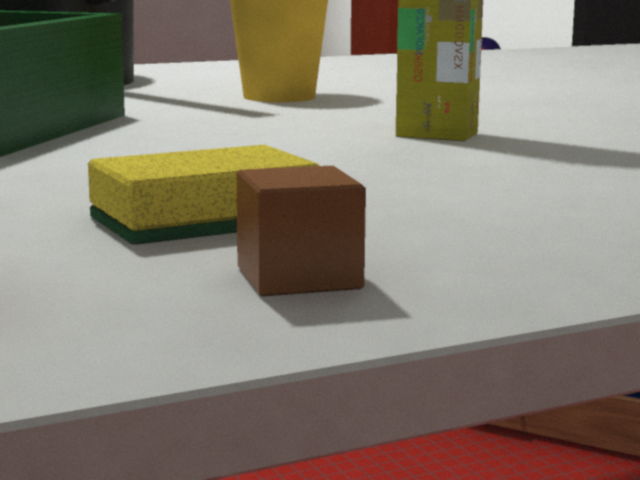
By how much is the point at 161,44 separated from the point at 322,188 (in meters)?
4.609

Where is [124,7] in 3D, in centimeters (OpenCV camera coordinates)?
(-17.4, -20.7, 102.4)

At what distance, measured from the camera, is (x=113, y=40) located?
833 mm

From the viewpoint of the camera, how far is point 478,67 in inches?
30.41

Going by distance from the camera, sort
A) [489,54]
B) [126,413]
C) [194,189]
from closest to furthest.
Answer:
1. [126,413]
2. [194,189]
3. [489,54]

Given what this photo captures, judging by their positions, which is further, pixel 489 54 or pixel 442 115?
pixel 489 54

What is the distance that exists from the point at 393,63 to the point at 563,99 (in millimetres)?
313

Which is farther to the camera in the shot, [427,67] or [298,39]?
[298,39]

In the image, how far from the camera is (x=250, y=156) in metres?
0.546

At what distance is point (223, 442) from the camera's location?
1.123 feet

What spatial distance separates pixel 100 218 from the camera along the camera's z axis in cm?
52.9

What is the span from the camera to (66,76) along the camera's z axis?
2.519ft

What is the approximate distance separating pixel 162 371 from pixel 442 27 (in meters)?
0.451

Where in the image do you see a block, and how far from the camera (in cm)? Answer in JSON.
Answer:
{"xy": [300, 230], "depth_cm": 42.1}

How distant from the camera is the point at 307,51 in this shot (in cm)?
93.0

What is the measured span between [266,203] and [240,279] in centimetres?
4.4

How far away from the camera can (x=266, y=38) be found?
36.16 inches

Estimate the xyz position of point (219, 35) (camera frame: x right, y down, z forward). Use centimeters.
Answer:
(-46.0, -93.7, 527.9)
